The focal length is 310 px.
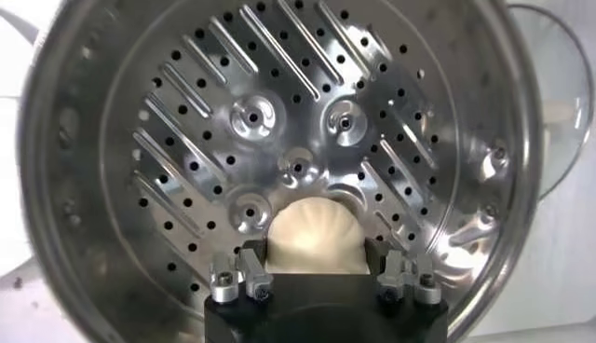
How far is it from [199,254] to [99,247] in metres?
0.07

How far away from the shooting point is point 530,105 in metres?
0.19

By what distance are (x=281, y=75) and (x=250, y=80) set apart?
24mm

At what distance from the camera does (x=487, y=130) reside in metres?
0.22

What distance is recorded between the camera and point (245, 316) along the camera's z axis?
0.410ft

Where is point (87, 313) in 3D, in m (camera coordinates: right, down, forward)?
(-0.109, 0.072, 0.154)

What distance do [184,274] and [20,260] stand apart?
0.24 meters

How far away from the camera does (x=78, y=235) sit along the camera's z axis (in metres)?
0.17

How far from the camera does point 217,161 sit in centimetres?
22.7

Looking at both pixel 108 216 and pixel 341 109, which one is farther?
pixel 341 109

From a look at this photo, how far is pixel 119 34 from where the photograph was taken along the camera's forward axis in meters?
0.18

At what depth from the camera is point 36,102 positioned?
0.15 m

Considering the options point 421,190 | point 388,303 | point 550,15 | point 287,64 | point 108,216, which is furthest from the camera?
point 550,15

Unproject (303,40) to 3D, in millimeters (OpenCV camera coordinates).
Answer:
(1, -99, 227)

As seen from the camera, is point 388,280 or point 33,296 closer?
point 388,280

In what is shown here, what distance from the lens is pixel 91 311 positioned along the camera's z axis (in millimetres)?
155

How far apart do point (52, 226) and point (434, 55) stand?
0.882 ft
